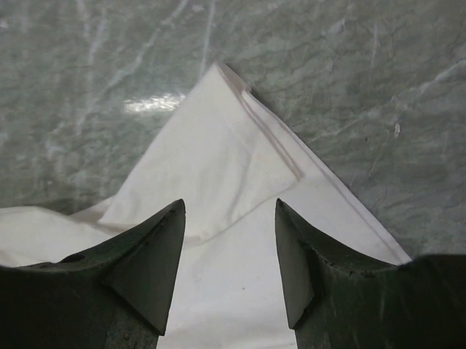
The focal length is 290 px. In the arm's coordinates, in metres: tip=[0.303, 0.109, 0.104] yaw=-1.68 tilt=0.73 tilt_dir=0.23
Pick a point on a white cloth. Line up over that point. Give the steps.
White cloth: pixel (223, 155)
Spot straight below the gripper: (265, 175)
Error right in the image ≈ -0.034 m
Error up in the image ≈ 0.015 m
Image right, in the arm's axes = (cos(yaw), sin(yaw)) = (cos(-1.68), sin(-1.68)) = (-0.109, -0.994)
Image up, in the arm's axes = (-sin(yaw), cos(yaw)) = (0.994, -0.109)
Move = error right × image right + error up × image up = -0.034 × (-0.109, -0.994) + 0.015 × (0.994, -0.109) = (0.019, 0.032) m
Goal = tip + move = (0.303, 0.109) + (0.019, 0.032) = (0.322, 0.141) m
Distance to move = √(0.019² + 0.032²) = 0.037 m
Lined up before moving (within 0.02 m)? 0.037 ≥ 0.02, so no
